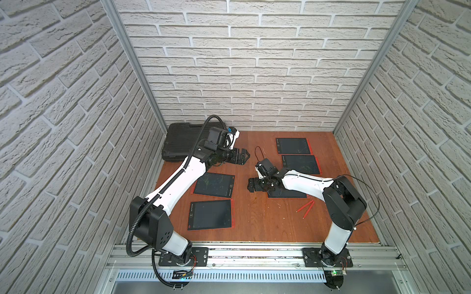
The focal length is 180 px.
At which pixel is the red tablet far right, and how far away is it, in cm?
(284, 145), 115.8 cm
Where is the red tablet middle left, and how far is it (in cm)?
(222, 185), 96.7 cm
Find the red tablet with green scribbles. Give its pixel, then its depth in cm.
(310, 163), 107.2 cm
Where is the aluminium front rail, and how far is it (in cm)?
(222, 257), 77.0 cm
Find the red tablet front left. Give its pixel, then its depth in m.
(208, 214), 1.358 m
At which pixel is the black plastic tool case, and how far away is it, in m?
(181, 139), 1.087 m
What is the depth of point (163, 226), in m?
0.427
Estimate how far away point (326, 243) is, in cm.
64.9
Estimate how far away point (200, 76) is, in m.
0.966
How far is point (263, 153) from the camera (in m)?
1.116
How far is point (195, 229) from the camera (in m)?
0.834
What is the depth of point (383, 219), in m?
0.850
